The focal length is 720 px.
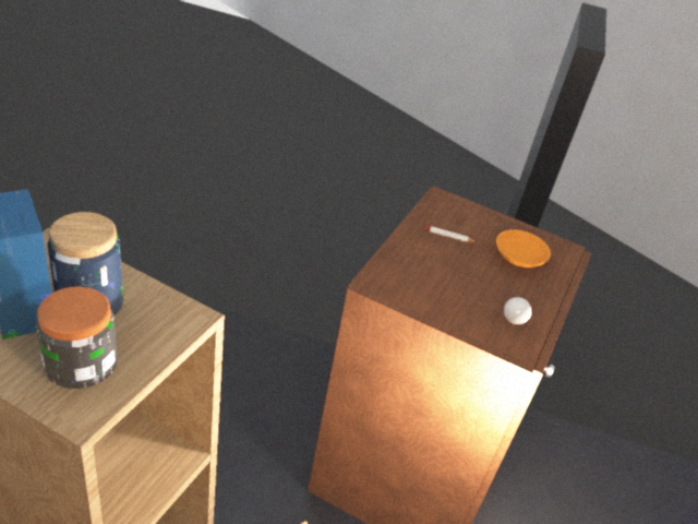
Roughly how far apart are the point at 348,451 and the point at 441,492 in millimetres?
191

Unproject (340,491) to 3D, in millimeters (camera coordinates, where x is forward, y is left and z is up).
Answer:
(1458, 16, -465)

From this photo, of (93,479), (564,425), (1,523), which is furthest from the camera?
(564,425)

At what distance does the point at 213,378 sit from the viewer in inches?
41.70

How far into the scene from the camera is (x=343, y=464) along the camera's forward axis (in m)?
1.405

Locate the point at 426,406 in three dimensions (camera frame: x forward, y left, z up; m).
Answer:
(1.209, -0.131, -0.244)

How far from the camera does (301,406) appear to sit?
5.513ft

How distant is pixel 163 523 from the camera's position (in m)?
1.396

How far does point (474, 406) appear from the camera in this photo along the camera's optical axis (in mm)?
1157

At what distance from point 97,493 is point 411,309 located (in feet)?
1.705

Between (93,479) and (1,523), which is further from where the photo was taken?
(1,523)

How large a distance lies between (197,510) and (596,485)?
2.950 ft

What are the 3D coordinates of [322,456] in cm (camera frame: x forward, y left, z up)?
(142.4, 5.3, -38.5)

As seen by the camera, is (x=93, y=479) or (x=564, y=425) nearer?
(x=93, y=479)

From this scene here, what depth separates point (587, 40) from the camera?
2.230 m

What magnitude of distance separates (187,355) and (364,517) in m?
0.700

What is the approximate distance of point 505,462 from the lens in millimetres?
1642

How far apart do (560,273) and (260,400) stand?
772mm

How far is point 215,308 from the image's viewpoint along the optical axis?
1.886 m

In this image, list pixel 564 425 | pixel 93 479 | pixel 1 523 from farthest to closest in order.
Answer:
pixel 564 425
pixel 1 523
pixel 93 479

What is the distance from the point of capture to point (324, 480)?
4.804 ft

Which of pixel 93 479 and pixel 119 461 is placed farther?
pixel 119 461

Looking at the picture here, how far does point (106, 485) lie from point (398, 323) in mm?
512
